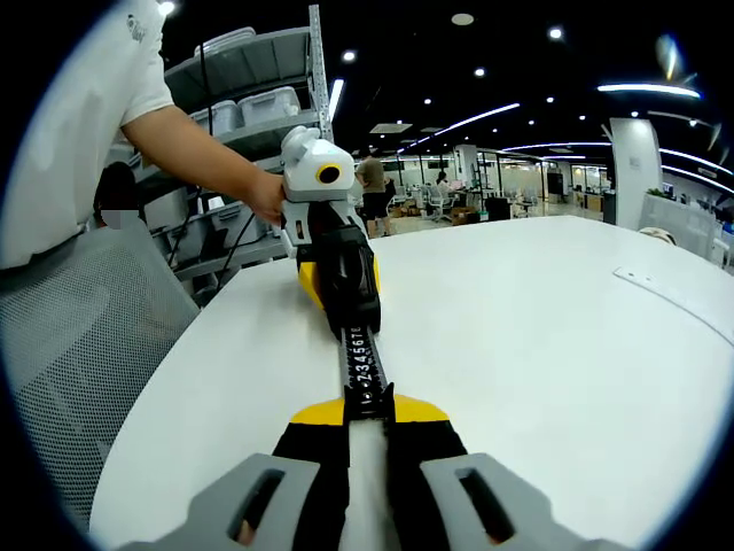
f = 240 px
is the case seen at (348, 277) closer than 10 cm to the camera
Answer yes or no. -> No.
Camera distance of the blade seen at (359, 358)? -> 15.1 cm.
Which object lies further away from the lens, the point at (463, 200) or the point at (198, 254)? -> The point at (463, 200).
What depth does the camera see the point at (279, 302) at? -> 29.4 cm.
